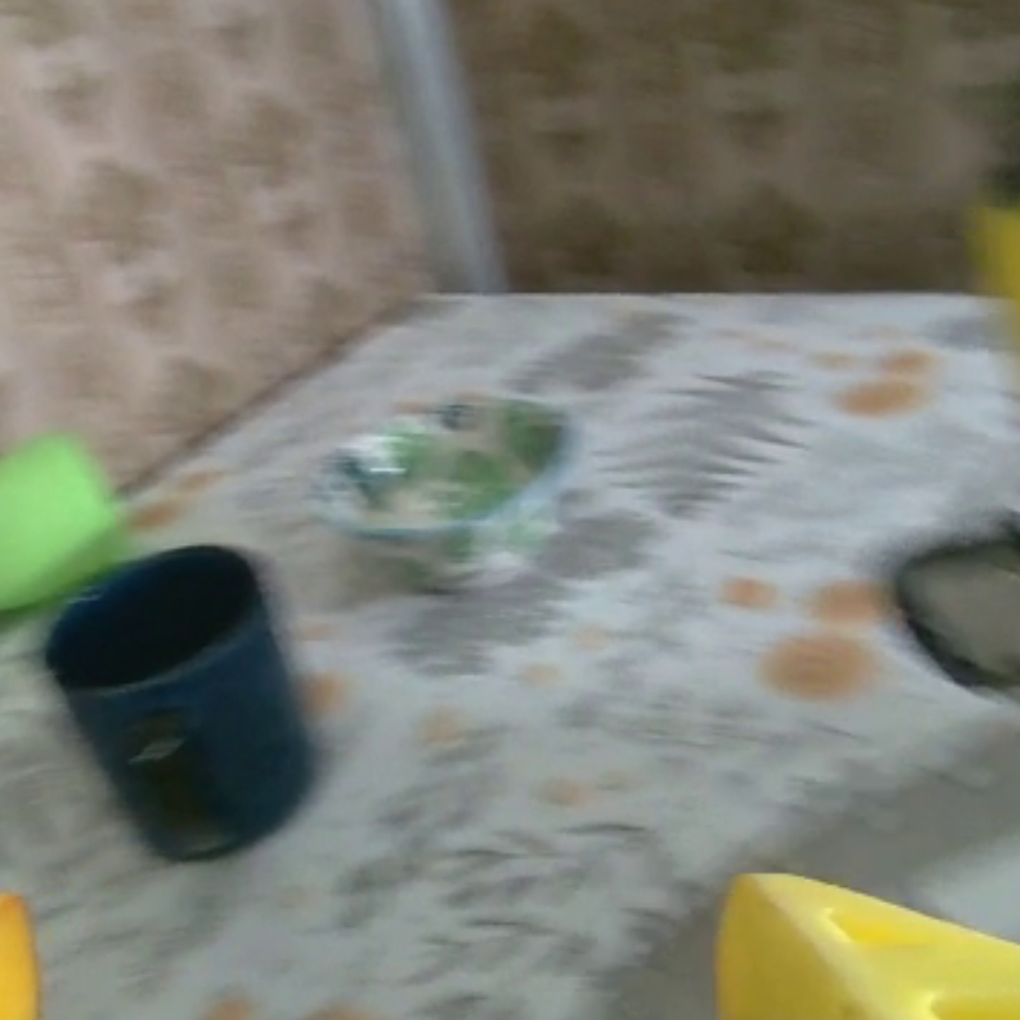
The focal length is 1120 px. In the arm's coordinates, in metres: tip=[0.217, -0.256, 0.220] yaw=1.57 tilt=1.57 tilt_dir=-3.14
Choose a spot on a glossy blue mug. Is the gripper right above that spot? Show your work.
Glossy blue mug: pixel (176, 714)
Where the gripper would land: below the picture
Offset right in the picture ≈ -0.100 m
Offset up in the picture ≈ 0.230 m
Picture right, in the arm's axes = (cos(yaw), sin(yaw)) = (cos(1.57), sin(1.57)) = (0.001, 1.000)
Picture up, in the arm's axes = (-sin(yaw), cos(yaw)) = (-1.000, 0.001)
Move = offset right × picture right + offset up × picture up = -0.100 × (0.001, 1.000) + 0.230 × (-1.000, 0.001) = (-0.230, -0.100) m
New position = tip + move = (0.217, -0.256) + (-0.230, -0.100) = (-0.013, -0.356) m
Distance to move = √((-0.230)² + (-0.100)²) = 0.251 m
Lined up (within 0.02 m)? 0.251 ≥ 0.02, so no
